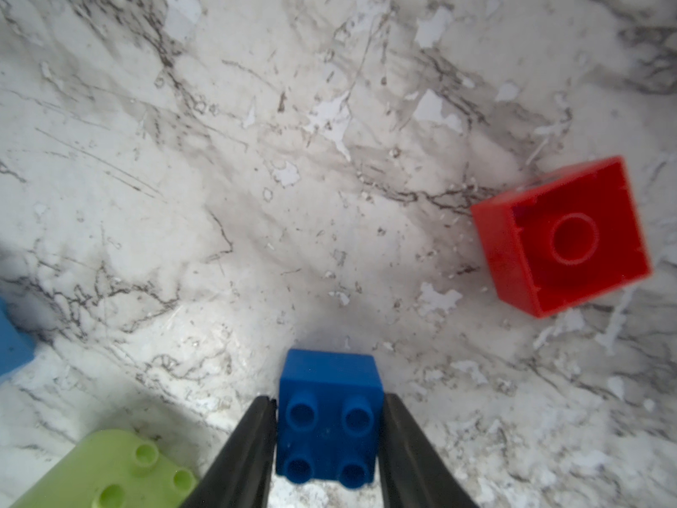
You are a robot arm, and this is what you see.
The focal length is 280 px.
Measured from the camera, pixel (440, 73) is 95 millimetres away.
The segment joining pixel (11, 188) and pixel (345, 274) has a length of 121 millimetres.
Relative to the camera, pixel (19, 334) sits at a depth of 92 millimetres.
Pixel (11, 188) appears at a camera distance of 91 millimetres.
